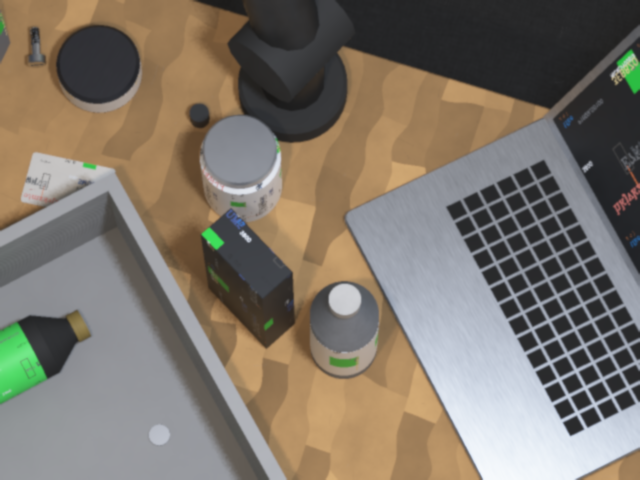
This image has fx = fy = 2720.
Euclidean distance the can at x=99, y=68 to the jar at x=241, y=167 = 21 cm
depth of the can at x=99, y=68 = 274 cm
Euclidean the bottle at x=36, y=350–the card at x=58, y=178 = 21 cm
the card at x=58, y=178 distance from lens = 274 cm
